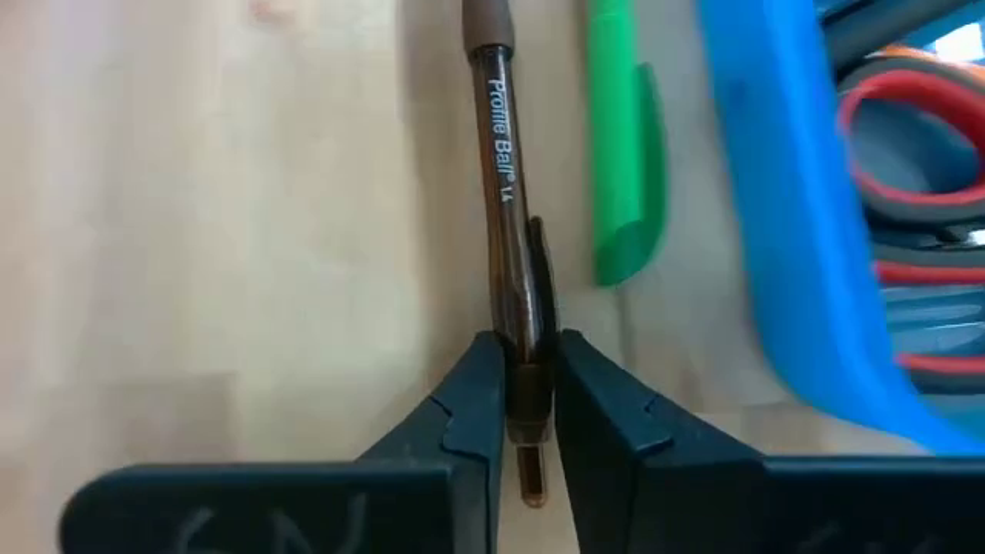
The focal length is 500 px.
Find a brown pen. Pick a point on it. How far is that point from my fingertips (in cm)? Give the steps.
Where the fingertips would meet: at (539, 362), depth ~ 10.9 cm
Brown pen: at (520, 290), depth ~ 10.0 cm
Ahead = object depth - fingertip depth = 10.0 - 10.9 = -0.9 cm
Right of the fingertips ~ -0.4 cm
Down from the fingertips ~ -1.6 cm
Straight-line distance = sqrt(ahead**2 + right**2 + down**2) = sqrt((-0.9)**2 + (-0.4)**2 + (-1.6)**2) = 1.9 cm
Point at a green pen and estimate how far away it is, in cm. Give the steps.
Pixel: (624, 106)
Opposite edges: (592, 143), (662, 141)
Size in pixels = sqrt((662 - 592)**2 + (143 - 141)**2) = 70 px
True size ~ 1.6 cm
Distance = focal length * true size / size in pixels = 500 * 1.6 / 70 = 11.4 cm
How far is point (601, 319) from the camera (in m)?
0.112
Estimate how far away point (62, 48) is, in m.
0.115
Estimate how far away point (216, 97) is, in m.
0.115
